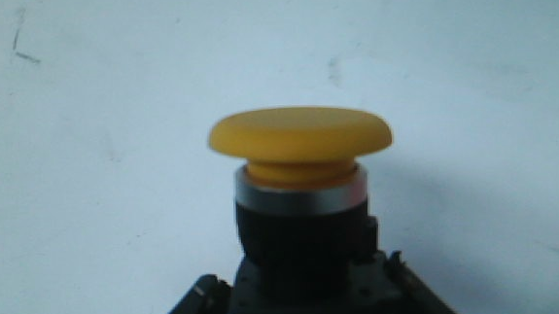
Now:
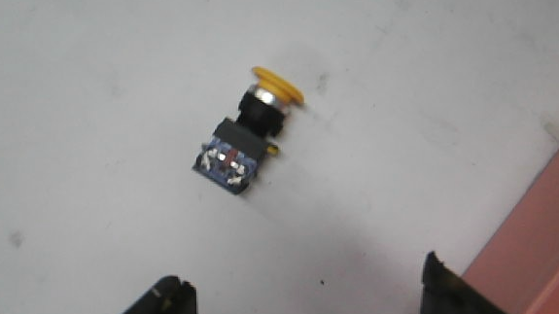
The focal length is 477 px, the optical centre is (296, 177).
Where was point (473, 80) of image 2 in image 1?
[525, 1]
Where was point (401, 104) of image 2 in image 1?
[438, 63]
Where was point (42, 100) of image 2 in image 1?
[44, 187]
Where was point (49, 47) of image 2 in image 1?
[35, 129]
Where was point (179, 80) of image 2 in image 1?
[173, 120]
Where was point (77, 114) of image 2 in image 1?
[82, 191]
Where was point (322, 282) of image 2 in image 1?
hidden
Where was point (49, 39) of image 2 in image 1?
[33, 121]
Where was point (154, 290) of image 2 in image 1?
on the gripper
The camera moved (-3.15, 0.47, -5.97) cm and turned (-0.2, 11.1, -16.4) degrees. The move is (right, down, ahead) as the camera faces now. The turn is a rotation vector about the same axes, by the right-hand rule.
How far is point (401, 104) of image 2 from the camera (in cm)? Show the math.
Match in image 1: (438, 63)
Lens distortion: small
Corrected for the turn = (438, 63) rotated by (0.2, -11.1, 16.4) degrees = (368, 96)
Shift in x = 368 - 401 = -33 px
Pixels from centre = 368 - 296 = 72 px
Depth = (focal length * move right - pixels from centre * move ahead) / shift = (477 * (-3.15) - 72 * (-5.97)) / (-33) = (-1502.55 - (-429.84)) / (-33) = -1072.71 / (-33) = 32.5 cm
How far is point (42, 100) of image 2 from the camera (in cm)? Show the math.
Match in image 1: (44, 187)
Lens distortion: small
Corrected for the turn = (44, 187) rotated by (0.2, -11.1, 16.4) degrees = (-79, 91)
Shift in x = -79 - 42 = -121 px
Pixels from centre = -79 - 296 = -375 px
Depth = (focal length * move right - pixels from centre * move ahead) / shift = (477 * (-3.15) - (-375) * (-5.97)) / (-121) = (-1502.55 - 2238.75) / (-121) = -3741.3 / (-121) = 30.9 cm
